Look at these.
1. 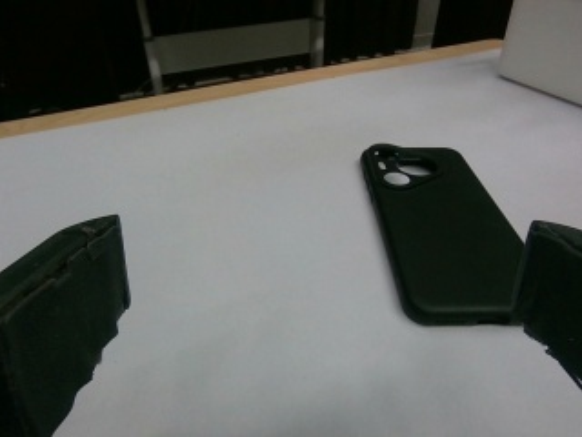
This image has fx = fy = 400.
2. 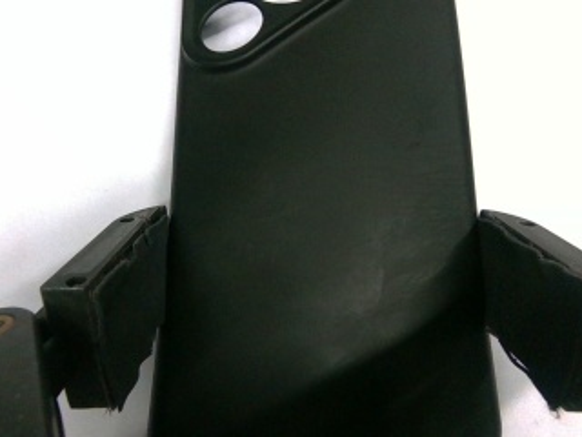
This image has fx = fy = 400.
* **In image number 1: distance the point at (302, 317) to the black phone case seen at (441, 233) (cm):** 9.6
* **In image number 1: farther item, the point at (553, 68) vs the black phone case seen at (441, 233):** point at (553, 68)
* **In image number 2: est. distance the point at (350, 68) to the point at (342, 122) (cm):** 1.6
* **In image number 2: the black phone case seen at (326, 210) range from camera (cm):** 8.7
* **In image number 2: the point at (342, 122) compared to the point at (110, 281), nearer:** point at (110, 281)
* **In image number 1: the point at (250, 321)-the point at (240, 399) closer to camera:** point at (240, 399)
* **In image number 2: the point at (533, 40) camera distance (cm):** 12.7
